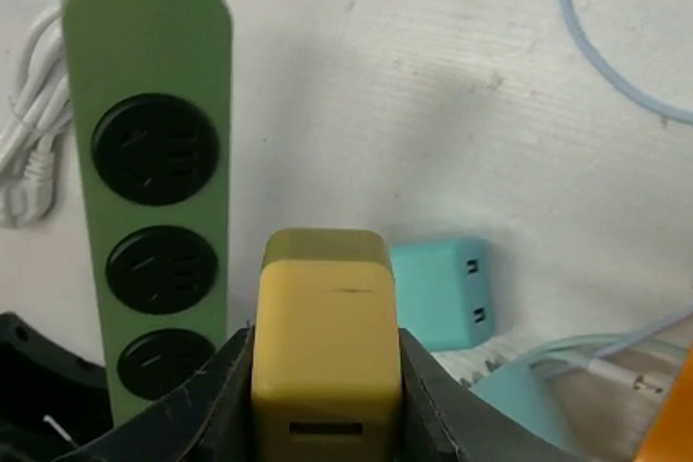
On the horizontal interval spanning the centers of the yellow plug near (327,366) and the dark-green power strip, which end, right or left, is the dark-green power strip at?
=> left
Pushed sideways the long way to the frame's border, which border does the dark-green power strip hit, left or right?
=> right
